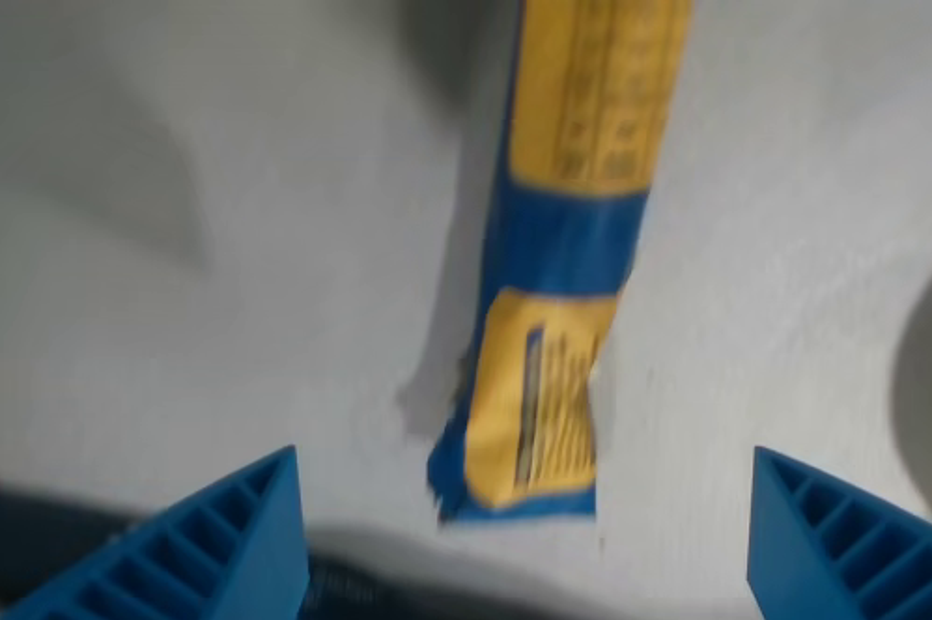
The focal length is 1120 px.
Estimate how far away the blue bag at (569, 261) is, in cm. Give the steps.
True size ≈ 3.0 cm
Edge pixels: (485, 245), (626, 272)
Apparent size = √((626 - 485)² + (272 - 245)²) = 144 px
Depth = focal length × true size / apparent size = 1120 × 3.0 / 144 = 23.3 cm
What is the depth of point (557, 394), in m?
0.239
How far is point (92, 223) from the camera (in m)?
0.254
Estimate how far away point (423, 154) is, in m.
0.250
